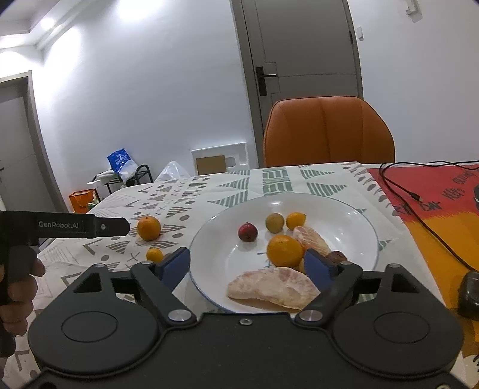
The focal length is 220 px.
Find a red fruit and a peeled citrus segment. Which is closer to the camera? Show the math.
Red fruit: pixel (248, 231), depth ≈ 28.4 cm
Peeled citrus segment: pixel (274, 289), depth ≈ 19.2 cm
Depths: 19.2 < 28.4
Closer: peeled citrus segment
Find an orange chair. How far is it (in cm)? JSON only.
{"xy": [328, 132], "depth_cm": 74.5}
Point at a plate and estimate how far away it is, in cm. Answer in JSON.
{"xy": [353, 215], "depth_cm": 25.1}
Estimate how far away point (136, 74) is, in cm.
154.1
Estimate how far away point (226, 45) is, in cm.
139.8
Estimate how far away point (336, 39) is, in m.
1.266
